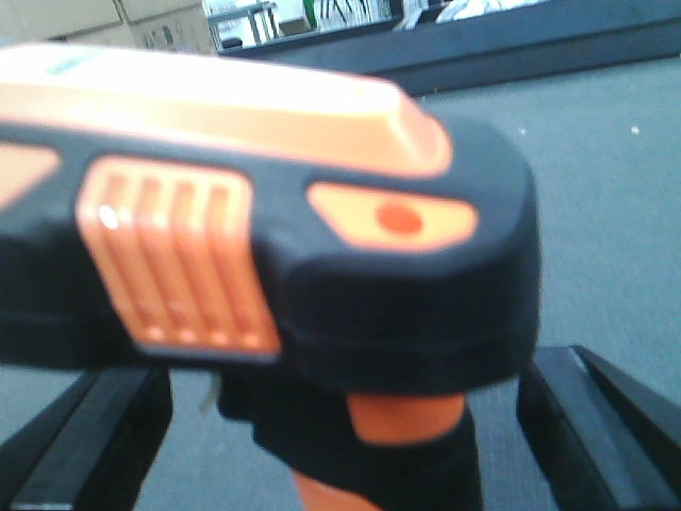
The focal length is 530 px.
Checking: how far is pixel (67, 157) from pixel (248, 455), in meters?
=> 0.207 m
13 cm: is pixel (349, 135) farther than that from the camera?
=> nope
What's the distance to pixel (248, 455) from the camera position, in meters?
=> 0.239 m
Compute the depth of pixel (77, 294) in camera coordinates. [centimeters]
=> 6.1 cm
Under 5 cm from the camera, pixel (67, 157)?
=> nope
